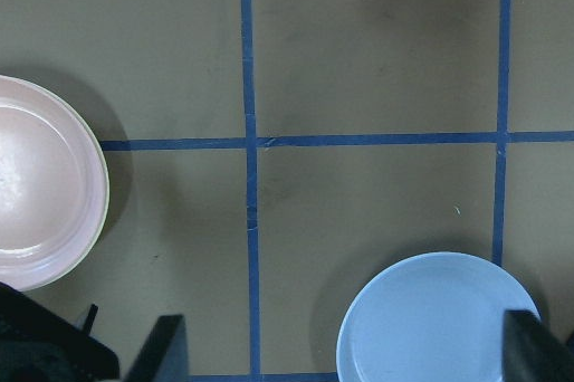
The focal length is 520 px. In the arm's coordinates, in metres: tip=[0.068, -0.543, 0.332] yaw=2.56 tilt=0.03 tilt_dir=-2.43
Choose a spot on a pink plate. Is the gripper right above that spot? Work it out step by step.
Pink plate: at (26, 182)
Where the gripper would land: (313, 175)
Offset right in the picture ≈ -0.273 m
Offset up in the picture ≈ 0.000 m
Picture right, in the arm's axes = (cos(yaw), sin(yaw)) = (cos(2.56), sin(2.56)) = (-0.836, 0.549)
Picture up, in the arm's axes = (-sin(yaw), cos(yaw)) = (-0.549, -0.836)
Move = offset right * picture right + offset up * picture up = -0.273 * (-0.836, 0.549) + 0.000 * (-0.549, -0.836) = (0.228, -0.150) m
Target = tip + move = (0.068, -0.543) + (0.228, -0.150) = (0.296, -0.693) m
Distance to move = sqrt(0.228^2 + (-0.150)^2) = 0.273 m
Lined up (within 0.02 m)? 0.273 >= 0.02, so no
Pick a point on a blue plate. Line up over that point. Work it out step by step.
Blue plate: at (420, 332)
Where the gripper would land: (313, 175)
Offset right in the picture ≈ 0.103 m
Offset up in the picture ≈ -0.160 m
Picture right, in the arm's axes = (cos(yaw), sin(yaw)) = (cos(2.56), sin(2.56)) = (-0.836, 0.549)
Picture up, in the arm's axes = (-sin(yaw), cos(yaw)) = (-0.549, -0.836)
Move = offset right * picture right + offset up * picture up = 0.103 * (-0.836, 0.549) + (-0.160) * (-0.549, -0.836) = (0.002, 0.190) m
Target = tip + move = (0.068, -0.543) + (0.002, 0.190) = (0.070, -0.353) m
Distance to move = sqrt(0.002^2 + 0.190^2) = 0.190 m
Lined up to begin with (within 0.02 m)? 0.190 >= 0.02, so no
